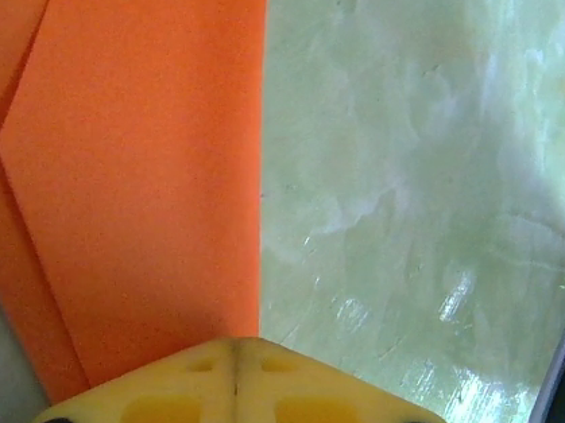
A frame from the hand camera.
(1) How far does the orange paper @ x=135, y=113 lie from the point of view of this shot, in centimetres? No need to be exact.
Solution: Around 8 centimetres.
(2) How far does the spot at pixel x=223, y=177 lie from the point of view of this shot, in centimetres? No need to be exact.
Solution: Around 9 centimetres.
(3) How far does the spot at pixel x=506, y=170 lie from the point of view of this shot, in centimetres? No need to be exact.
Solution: Around 20 centimetres.
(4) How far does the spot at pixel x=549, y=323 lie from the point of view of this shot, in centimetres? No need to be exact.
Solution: Around 27 centimetres.
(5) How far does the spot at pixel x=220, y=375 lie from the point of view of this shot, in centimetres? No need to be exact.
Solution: Around 8 centimetres.
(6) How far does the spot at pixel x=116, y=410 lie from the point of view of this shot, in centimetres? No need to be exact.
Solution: Around 7 centimetres.
